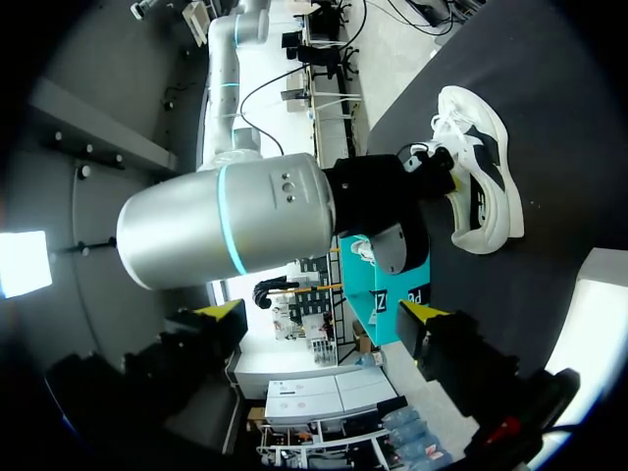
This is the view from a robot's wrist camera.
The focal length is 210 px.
What's the depth of the spot at [276, 368] in this frame?

about 2.92 meters

Checking: how far is the spot at [183, 281] from my camera right now?

about 0.14 meters

What's the distance from my viewpoint to the spot at [334, 280]?

about 3.23 meters

What's the distance to the spot at [280, 221] from the camera position?

about 0.14 meters

From the camera's point of view, is the spot at [265, 220] or the spot at [268, 376] farther away?

the spot at [268, 376]

